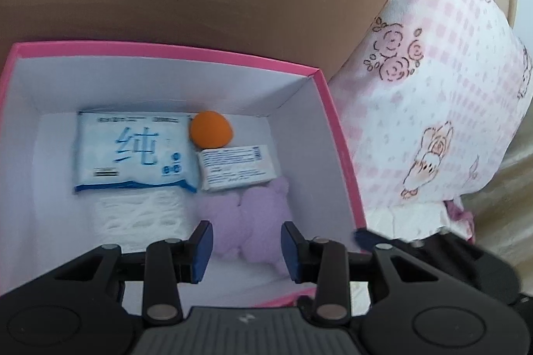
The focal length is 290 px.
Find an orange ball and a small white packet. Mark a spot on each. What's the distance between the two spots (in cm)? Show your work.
Orange ball: pixel (211, 129), depth ≈ 29.4 cm
Small white packet: pixel (236, 167), depth ≈ 30.1 cm
Gap in the image plane ≈ 4.7 cm
Depth gap = 30.1 - 29.4 = 0.7 cm
Total distance = √(gap in the image plane² + depth gap²) = √(4.7² + 0.7²) = 4.8 cm
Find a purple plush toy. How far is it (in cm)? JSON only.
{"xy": [247, 218], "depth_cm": 27.4}
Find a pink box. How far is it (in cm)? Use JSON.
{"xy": [164, 52], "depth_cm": 21.6}
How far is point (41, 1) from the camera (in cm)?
15.0
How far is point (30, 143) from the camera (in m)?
0.22
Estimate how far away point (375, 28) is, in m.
0.28
